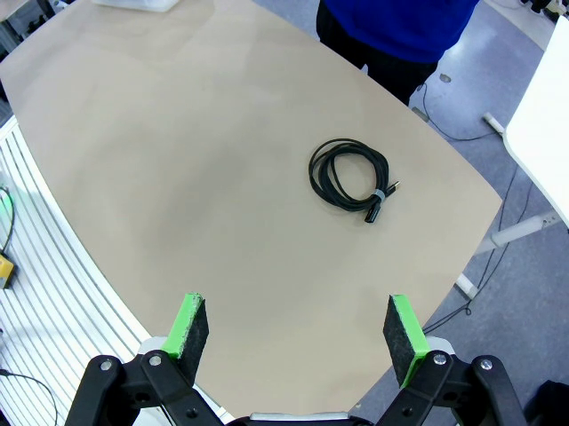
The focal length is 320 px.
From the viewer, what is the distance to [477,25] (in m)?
1.926

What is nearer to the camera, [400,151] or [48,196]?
[400,151]

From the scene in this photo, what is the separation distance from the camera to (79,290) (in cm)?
57.8

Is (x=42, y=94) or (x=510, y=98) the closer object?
(x=42, y=94)

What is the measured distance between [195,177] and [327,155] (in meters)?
0.218

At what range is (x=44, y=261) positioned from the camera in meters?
0.590

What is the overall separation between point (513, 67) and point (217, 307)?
2.625 metres

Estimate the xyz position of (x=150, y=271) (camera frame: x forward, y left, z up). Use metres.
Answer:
(0.461, 0.206, -0.078)

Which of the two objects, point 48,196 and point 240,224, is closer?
point 240,224

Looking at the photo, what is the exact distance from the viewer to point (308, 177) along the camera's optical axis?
51.5 cm

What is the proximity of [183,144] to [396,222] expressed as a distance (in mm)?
380

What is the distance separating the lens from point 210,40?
0.596 metres

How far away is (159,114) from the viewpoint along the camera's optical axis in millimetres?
538

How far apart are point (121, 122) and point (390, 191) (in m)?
0.499

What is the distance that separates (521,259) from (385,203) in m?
1.434

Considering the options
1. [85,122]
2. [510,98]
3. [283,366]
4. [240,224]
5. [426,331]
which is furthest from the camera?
[510,98]

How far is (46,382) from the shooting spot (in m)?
0.513

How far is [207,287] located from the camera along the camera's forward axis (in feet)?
1.509

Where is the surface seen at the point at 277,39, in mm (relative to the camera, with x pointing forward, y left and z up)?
(601, 15, 379)

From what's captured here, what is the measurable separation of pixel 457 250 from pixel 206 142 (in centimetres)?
46.6

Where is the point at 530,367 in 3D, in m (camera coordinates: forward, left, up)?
(1.233, -1.324, -0.799)

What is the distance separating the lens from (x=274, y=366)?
1.420ft

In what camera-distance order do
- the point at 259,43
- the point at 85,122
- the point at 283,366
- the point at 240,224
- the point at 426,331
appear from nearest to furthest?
the point at 283,366 < the point at 240,224 < the point at 85,122 < the point at 259,43 < the point at 426,331
